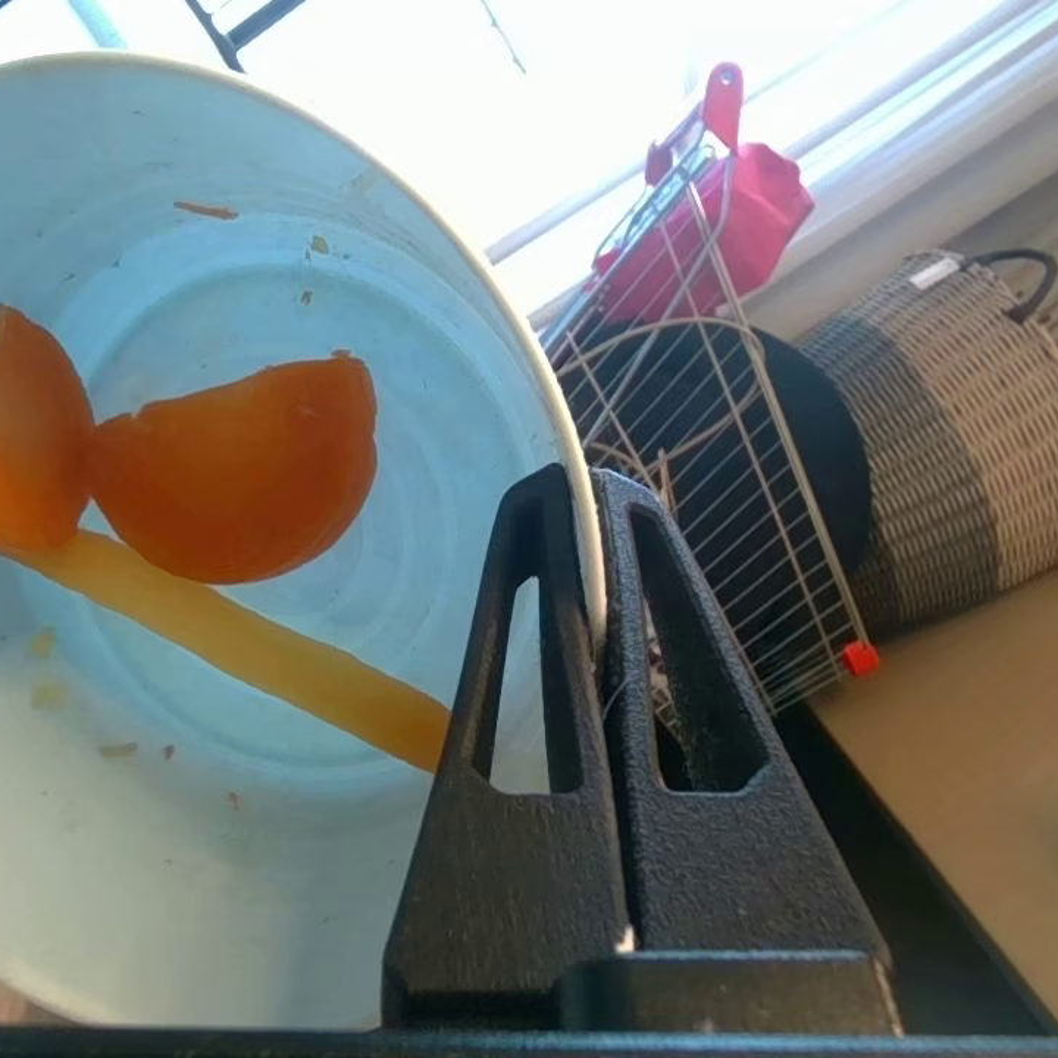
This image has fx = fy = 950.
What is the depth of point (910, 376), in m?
1.006
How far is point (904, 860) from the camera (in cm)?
89.4
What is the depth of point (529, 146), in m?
1.602
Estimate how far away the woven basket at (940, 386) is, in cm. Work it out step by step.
Actual span ≈ 37.8 cm
Opposite edges: (901, 265), (1006, 588)
Apparent span = √((1006 - 901)² + (588 - 265)²) = 340 px
Depth = focal length · actual span / apparent span = 950 · 37.8 / 340 = 105.6 cm
